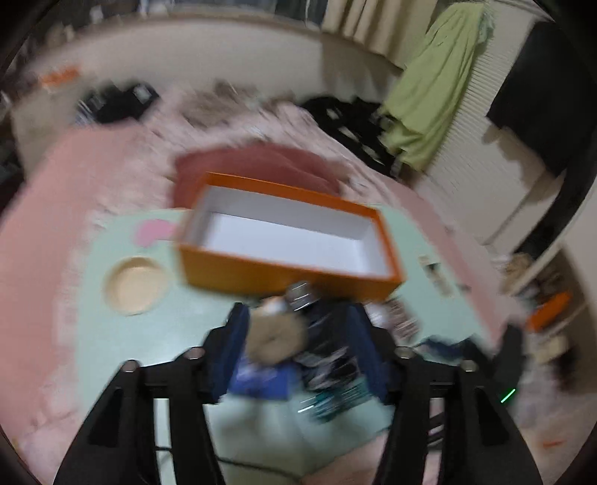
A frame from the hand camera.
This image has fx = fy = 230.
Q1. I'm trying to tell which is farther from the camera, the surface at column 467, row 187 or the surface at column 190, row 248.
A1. the surface at column 467, row 187

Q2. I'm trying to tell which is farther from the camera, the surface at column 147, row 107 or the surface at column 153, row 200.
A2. the surface at column 147, row 107

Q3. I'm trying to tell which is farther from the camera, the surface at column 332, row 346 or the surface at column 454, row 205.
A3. the surface at column 454, row 205

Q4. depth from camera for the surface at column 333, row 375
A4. 173 millimetres

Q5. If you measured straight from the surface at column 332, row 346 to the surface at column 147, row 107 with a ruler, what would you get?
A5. 1180 millimetres

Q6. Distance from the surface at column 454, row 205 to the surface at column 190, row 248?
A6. 1019 millimetres

